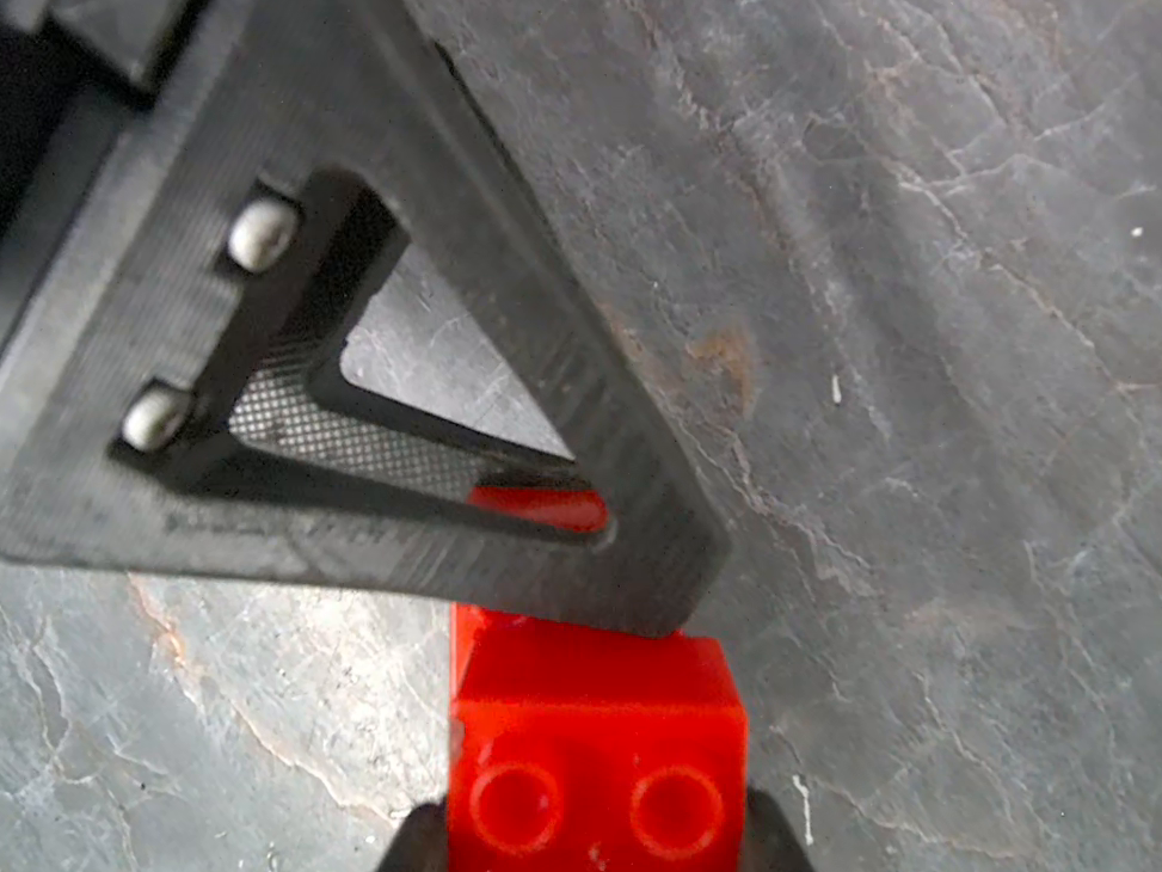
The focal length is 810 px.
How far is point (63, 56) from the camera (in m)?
0.072
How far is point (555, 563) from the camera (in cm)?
9.6
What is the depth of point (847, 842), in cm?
18.7
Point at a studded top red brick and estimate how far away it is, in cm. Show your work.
Position in the image: (595, 744)
Endpoints: (447, 805), (740, 821)
Size in pixels = √((740 - 447)² + (821 - 805)²) = 293 px
True size ≈ 3.1 cm
Depth = focal length · true size / size in pixels = 810 · 3.1 / 293 = 8.6 cm
